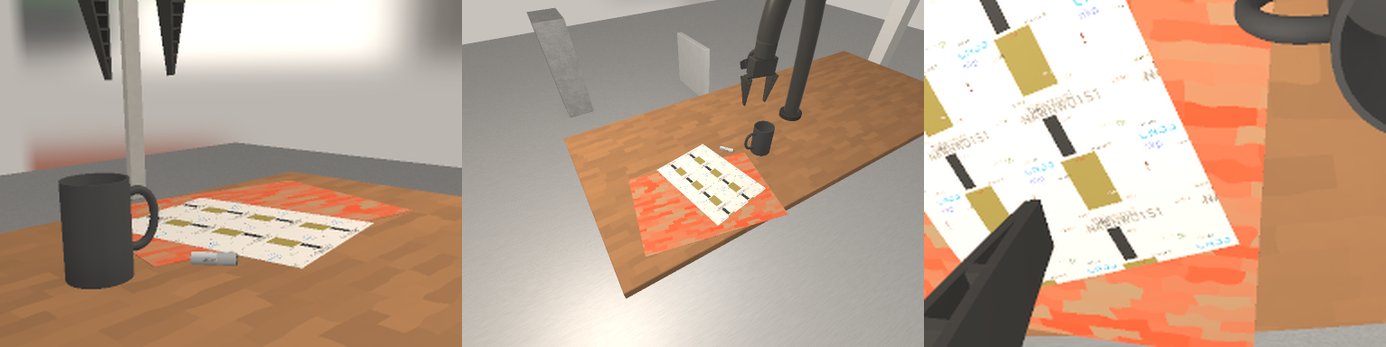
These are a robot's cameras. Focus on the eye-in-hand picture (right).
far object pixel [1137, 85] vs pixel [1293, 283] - Pixel [1293, 283]
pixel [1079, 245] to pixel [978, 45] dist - 146 millimeters
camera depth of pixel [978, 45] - 330 millimeters
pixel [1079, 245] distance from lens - 396 millimeters
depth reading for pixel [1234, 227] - 358 millimeters
